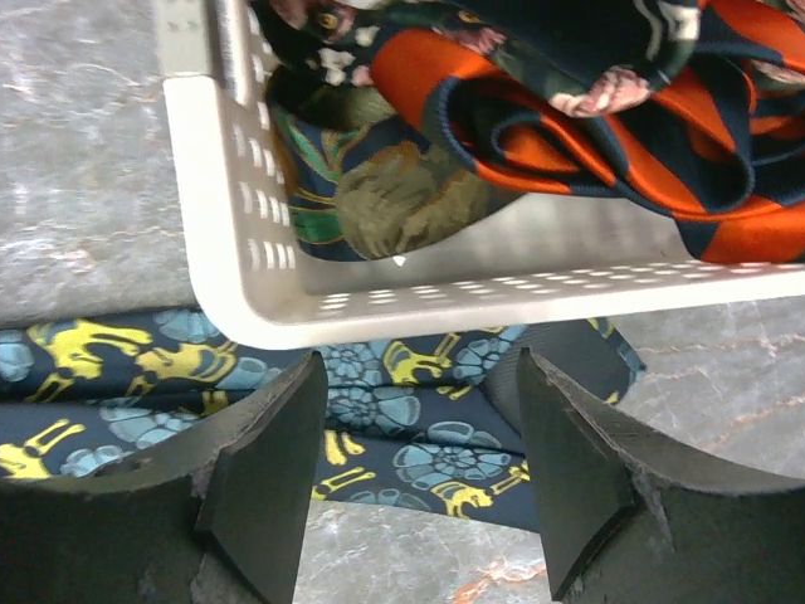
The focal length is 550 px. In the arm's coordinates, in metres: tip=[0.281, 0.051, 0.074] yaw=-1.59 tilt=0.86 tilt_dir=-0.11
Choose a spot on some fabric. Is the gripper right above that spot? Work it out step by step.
Fabric: pixel (38, 402)
Going straight down, the gripper lands at: (405, 341)
Offset right in the picture: about -0.132 m
Offset up in the picture: about -0.020 m
Picture right, in the arm's axes = (cos(yaw), sin(yaw)) = (cos(-1.59), sin(-1.59)) = (-0.019, -1.000)
Picture up, in the arm's axes = (-sin(yaw), cos(yaw)) = (1.000, -0.019)
Move = offset right * picture right + offset up * picture up = -0.132 * (-0.019, -1.000) + (-0.020) * (1.000, -0.019) = (-0.017, 0.132) m
New position = tip + move = (0.281, 0.051) + (-0.017, 0.132) = (0.264, 0.183) m
Length of the move = sqrt((-0.017)^2 + 0.132^2) = 0.133 m
Lined up (within 0.02 m)? 0.133 >= 0.02, so no
